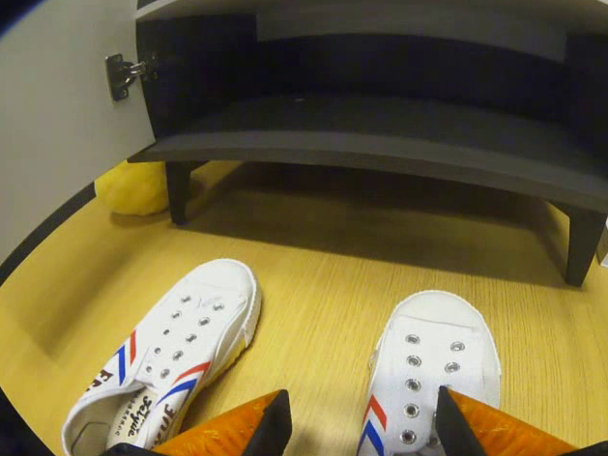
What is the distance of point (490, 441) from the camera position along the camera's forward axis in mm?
70

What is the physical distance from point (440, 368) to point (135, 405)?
19.1cm

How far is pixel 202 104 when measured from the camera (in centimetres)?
34.9

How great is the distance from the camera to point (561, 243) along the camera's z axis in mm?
272

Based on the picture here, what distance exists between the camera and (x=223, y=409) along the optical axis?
172 mm

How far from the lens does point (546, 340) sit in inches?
7.08

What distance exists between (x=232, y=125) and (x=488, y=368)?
0.323 m

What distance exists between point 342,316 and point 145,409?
0.165 m

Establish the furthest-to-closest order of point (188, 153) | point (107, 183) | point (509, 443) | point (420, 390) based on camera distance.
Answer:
point (107, 183) → point (188, 153) → point (420, 390) → point (509, 443)

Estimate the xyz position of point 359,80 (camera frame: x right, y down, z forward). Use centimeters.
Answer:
(6.7, -24.4, 39.7)

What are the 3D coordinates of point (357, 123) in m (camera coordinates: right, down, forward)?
(0.044, -0.109, 0.265)

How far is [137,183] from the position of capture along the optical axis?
0.334m

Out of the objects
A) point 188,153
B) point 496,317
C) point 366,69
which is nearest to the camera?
point 496,317

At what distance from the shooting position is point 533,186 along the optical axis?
0.170 metres

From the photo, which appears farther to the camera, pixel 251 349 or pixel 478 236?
pixel 478 236

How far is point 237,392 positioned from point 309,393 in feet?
0.168

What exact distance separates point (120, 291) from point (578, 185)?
422 millimetres

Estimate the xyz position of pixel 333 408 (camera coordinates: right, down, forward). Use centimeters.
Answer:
(1.4, 13.0, 16.7)

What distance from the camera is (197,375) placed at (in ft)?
0.505

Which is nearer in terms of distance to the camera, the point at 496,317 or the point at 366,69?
the point at 496,317

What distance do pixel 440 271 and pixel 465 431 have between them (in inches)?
7.66

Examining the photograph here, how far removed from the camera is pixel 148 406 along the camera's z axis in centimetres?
14.1

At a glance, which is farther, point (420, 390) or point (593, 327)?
point (593, 327)
